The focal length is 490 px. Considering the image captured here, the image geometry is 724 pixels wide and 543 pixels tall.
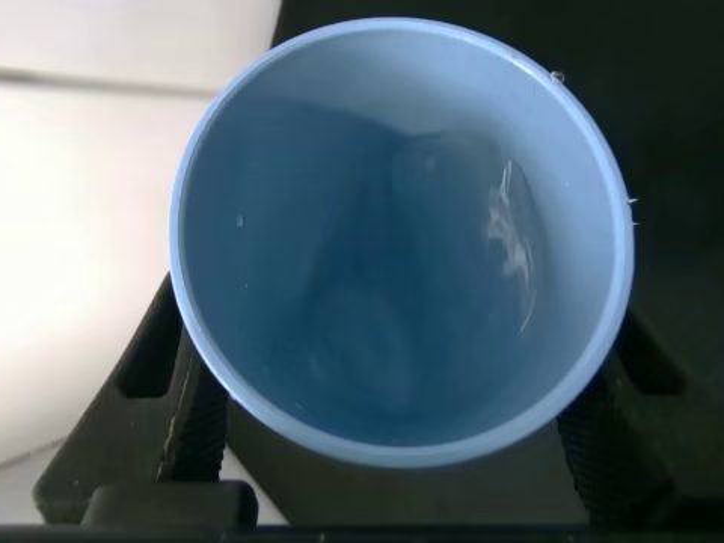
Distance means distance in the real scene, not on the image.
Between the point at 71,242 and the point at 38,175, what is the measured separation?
0.070 meters

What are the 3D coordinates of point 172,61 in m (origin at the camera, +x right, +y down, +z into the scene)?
(-0.141, -0.157, 0.353)

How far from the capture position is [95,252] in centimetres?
41.4

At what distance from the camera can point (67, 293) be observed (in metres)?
0.422

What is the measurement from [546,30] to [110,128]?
0.302m

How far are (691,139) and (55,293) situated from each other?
0.469 m

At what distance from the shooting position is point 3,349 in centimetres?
41.5

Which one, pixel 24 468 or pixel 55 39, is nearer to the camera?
pixel 55 39

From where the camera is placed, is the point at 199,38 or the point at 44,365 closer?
the point at 199,38

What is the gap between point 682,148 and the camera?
23.9 cm

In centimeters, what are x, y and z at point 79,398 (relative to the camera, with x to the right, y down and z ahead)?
(-30.7, 13.8, 50.9)

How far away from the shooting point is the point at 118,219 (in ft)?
1.339

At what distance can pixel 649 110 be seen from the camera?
24.5 centimetres

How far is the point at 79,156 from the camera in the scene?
35.1cm

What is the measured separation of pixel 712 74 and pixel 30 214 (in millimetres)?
433

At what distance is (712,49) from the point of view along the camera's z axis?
0.226 meters

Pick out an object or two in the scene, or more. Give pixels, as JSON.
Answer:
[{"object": "blue tumbler", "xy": [400, 240]}]
